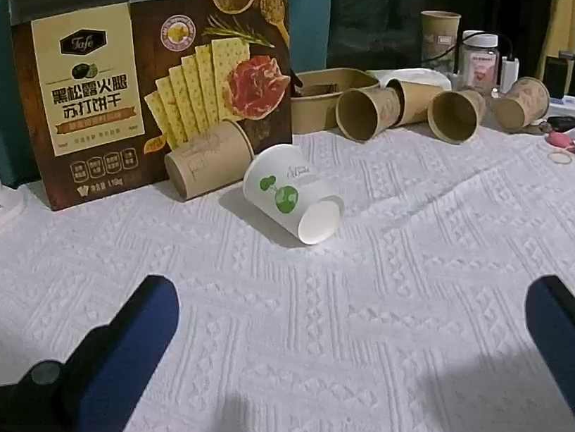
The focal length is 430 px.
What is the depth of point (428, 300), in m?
0.330
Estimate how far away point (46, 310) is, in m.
0.280
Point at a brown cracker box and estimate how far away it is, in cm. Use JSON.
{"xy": [134, 55], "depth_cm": 41.5}
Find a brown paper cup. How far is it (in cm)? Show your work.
Pixel: (216, 160)
Edge pixels: (172, 183), (248, 140)
Span in the image = √((248 - 172)² + (183 - 140)²) = 87 px
Physical span ≈ 9.6 cm
Depth = focal length · physical span / span in the image = 430 · 9.6 / 87 = 47.4 cm
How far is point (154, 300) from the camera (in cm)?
9.8
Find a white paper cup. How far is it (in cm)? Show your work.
Pixel: (279, 185)
Edge pixels: (253, 159), (338, 224)
Span in the image = √((338 - 253)² + (224 - 159)²) = 107 px
Physical span ≈ 10.1 cm
Depth = focal length · physical span / span in the image = 430 · 10.1 / 107 = 40.6 cm
